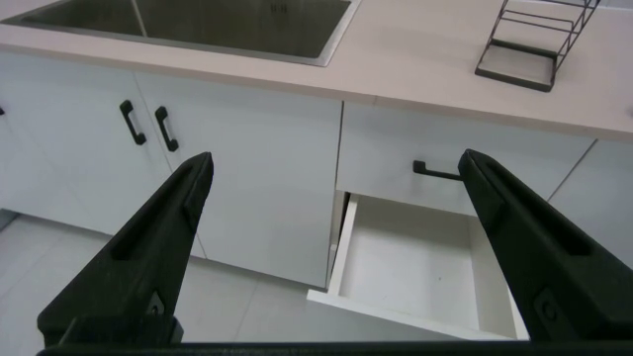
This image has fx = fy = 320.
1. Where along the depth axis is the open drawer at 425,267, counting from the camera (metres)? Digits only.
0.752
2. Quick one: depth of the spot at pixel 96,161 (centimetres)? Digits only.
81.8
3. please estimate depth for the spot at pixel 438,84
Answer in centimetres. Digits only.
52.6
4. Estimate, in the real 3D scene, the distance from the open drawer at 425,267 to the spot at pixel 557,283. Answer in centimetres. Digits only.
72.3
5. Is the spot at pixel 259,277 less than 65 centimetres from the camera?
No.
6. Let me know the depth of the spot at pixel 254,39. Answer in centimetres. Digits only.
95.5
